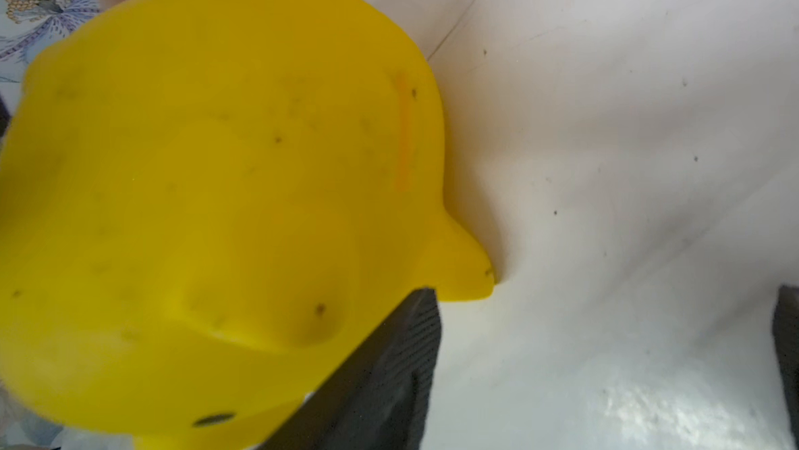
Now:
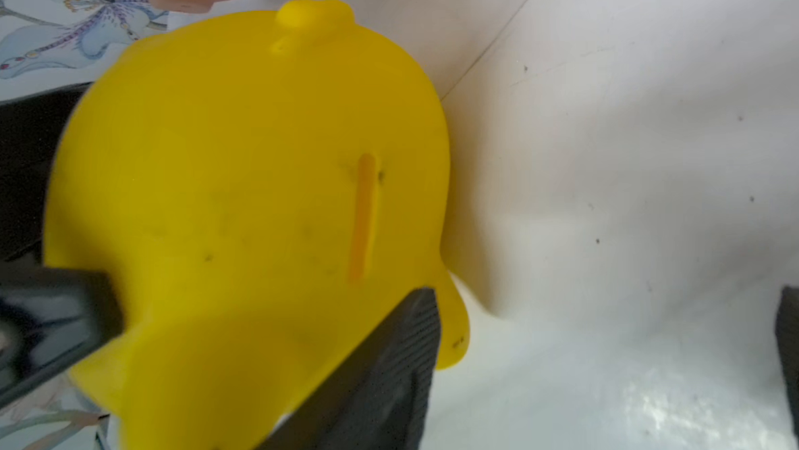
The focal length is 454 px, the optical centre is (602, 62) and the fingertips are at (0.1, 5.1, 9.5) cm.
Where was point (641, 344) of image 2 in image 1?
[598, 305]
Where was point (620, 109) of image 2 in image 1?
[576, 82]
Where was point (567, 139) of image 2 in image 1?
[528, 114]
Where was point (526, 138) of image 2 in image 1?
[491, 115]
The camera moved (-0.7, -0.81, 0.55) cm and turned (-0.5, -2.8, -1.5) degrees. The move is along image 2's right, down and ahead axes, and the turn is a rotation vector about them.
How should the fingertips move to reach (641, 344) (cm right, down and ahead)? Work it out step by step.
Same point in image 1: (598, 305)
Lens distortion: small
With the camera's turn undone = (598, 305) rotated by (0.5, 2.8, 1.5) degrees = (614, 300)
Shift in y = 300 − 344 = -44 px
Pixels from centre = 300 − 62 = 238 px
Depth = (focal length × move down − pixels from centre × move ahead) / shift = (454 × (-0.81) − 238 × 0.55) / (-44) = (-367.74 − 130.9) / (-44) = -498.64 / (-44) = 11.3 cm
Right of the camera ≈ 1.0 cm
Down from the camera ≈ 6.6 cm
From the fingertips = (right, down, depth) − fingertips = (1.0, 6.6, 11.3) − (0.1, 5.1, 9.5) = (0.9, 1.5, 1.8) cm
Between the fingers? no
